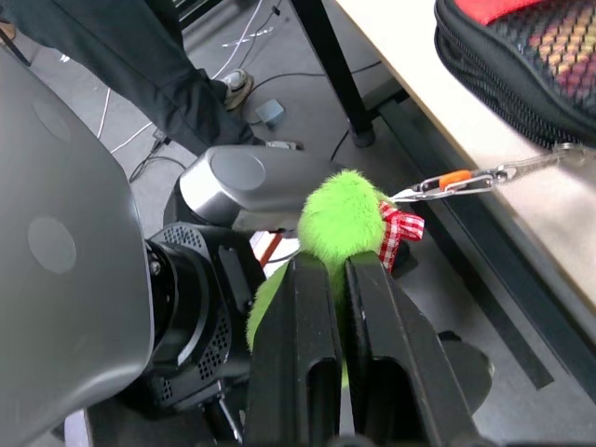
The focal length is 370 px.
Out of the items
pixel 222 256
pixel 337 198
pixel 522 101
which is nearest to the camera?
pixel 337 198

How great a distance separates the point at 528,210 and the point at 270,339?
17.8 centimetres

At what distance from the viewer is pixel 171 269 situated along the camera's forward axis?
20.1 centimetres

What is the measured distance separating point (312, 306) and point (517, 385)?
86.0 cm

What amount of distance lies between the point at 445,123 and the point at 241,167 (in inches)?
7.42

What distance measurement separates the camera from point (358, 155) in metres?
0.97

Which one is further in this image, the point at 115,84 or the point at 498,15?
the point at 115,84

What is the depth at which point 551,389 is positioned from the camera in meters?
0.71

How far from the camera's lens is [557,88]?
0.16 metres

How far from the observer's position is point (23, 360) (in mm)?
105

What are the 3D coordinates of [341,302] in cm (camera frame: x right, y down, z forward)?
(1.1, 1.8, 8.2)

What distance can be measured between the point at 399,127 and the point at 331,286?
3.037ft

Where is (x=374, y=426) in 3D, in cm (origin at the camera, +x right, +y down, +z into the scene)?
(1.5, 3.6, 6.5)

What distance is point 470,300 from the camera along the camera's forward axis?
0.81m

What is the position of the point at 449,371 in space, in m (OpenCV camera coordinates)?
(0.026, 0.025, 0.061)

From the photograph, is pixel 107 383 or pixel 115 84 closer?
pixel 107 383

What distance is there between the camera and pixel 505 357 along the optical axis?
75.5 centimetres

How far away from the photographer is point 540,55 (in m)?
0.17

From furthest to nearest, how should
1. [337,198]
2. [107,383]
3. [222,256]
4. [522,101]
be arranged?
[222,256]
[522,101]
[107,383]
[337,198]

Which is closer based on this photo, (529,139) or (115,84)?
(529,139)

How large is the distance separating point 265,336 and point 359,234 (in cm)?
3.5

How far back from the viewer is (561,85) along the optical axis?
16.3 cm

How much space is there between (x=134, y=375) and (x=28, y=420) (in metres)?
0.04
